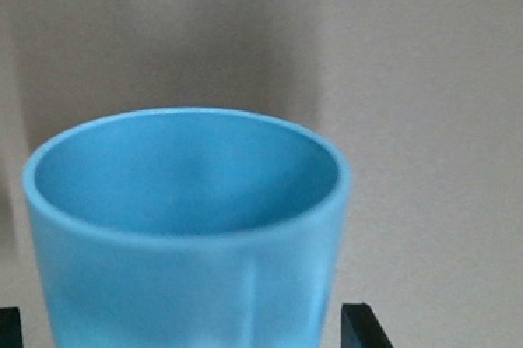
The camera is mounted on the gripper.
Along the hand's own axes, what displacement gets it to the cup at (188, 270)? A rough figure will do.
right 0 inches, up 1 inch, back 2 inches
